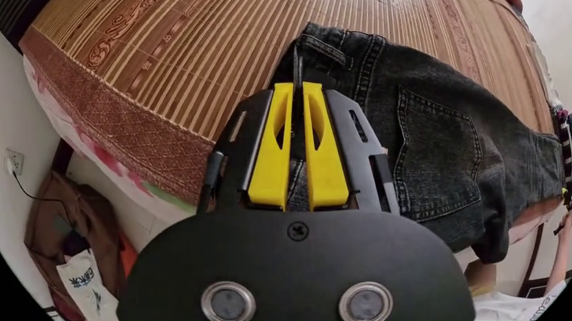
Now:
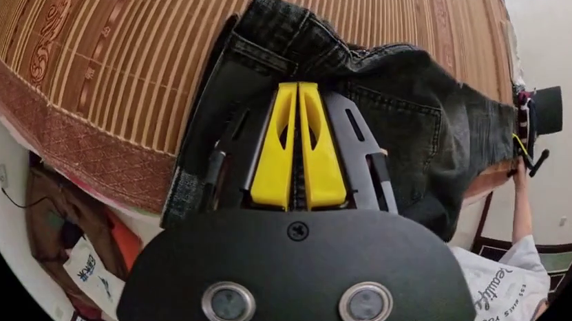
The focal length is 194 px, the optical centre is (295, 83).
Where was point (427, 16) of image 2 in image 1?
[447, 43]
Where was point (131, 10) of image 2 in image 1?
[189, 26]
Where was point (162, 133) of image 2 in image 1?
[201, 117]
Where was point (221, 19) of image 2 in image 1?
[263, 38]
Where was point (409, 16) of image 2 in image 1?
[428, 43]
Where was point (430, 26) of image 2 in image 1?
[451, 51]
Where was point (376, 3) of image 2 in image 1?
[394, 32]
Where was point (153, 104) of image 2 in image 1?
[198, 94]
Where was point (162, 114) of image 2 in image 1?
[204, 102]
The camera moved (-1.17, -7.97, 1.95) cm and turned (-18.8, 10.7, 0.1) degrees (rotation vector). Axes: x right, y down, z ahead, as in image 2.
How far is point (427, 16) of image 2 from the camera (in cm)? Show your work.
In image 1: (447, 43)
Lens distortion: too large to triangulate
Depth by eye ≈ 41.6 cm
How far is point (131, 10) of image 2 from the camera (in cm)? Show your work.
In image 1: (189, 26)
Lens distortion: too large to triangulate
Depth by eye ≈ 17.8 cm
